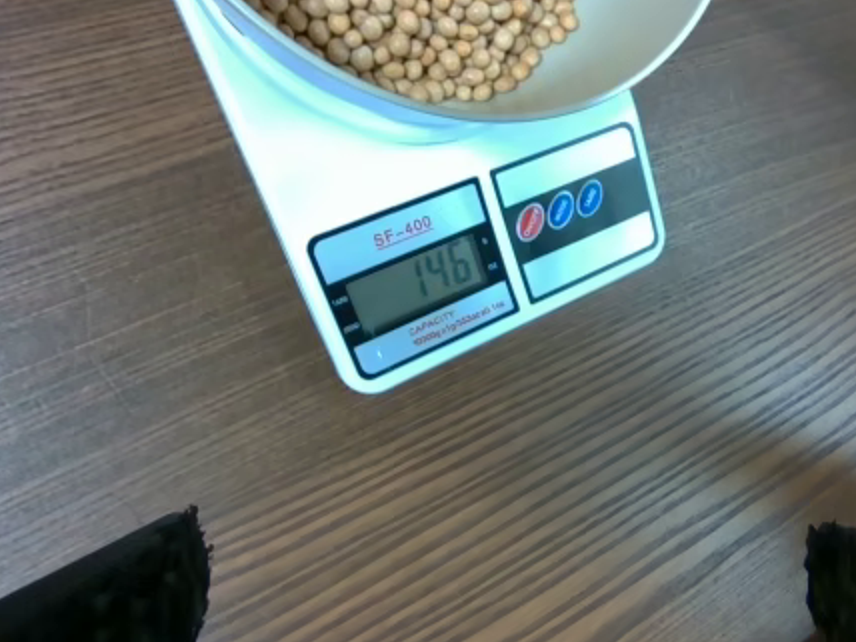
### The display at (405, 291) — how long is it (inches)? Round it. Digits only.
2

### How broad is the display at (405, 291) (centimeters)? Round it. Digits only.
2

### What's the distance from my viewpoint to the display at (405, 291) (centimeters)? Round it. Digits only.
24

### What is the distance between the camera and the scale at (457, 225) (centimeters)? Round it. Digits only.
24

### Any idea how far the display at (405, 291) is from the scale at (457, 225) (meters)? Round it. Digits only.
0.03

